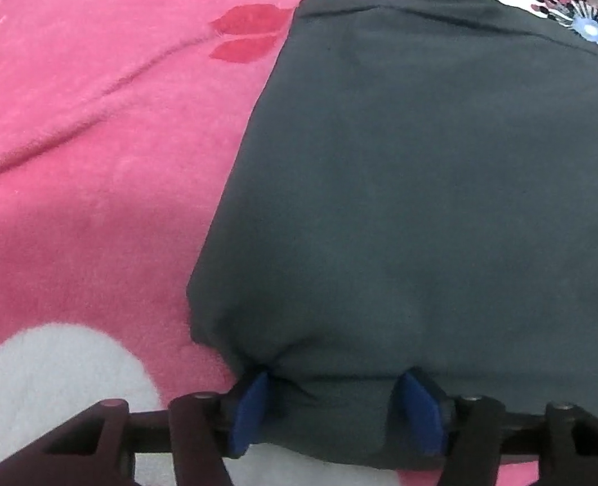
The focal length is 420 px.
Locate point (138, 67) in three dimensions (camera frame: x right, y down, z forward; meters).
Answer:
(-0.095, -0.103, 0.217)

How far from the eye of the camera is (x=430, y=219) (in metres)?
0.16

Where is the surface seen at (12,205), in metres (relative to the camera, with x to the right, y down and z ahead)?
(-0.145, -0.021, 0.174)

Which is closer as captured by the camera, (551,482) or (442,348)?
(551,482)

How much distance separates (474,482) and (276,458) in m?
0.10

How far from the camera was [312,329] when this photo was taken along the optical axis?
5.28 inches

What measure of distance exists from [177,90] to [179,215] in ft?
0.26

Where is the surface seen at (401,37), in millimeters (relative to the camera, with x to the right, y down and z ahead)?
(51, -110, 199)

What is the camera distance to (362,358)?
132 mm

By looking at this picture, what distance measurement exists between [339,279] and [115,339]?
0.09m

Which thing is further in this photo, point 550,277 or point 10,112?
point 10,112

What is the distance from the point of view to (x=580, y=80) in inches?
7.64

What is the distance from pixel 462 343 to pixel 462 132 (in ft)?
0.31

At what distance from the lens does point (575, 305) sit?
14.7 centimetres

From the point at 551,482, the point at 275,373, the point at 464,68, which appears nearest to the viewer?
the point at 551,482

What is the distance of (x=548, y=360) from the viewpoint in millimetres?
138

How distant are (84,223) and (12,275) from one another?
0.04m

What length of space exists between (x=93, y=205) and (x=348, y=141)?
0.387 ft

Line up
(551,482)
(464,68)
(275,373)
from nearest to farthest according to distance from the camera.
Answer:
(551,482)
(275,373)
(464,68)

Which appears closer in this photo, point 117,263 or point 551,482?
point 551,482

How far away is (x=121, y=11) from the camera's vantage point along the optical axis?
0.810ft

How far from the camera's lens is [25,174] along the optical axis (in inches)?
7.16

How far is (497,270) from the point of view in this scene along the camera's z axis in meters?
0.15
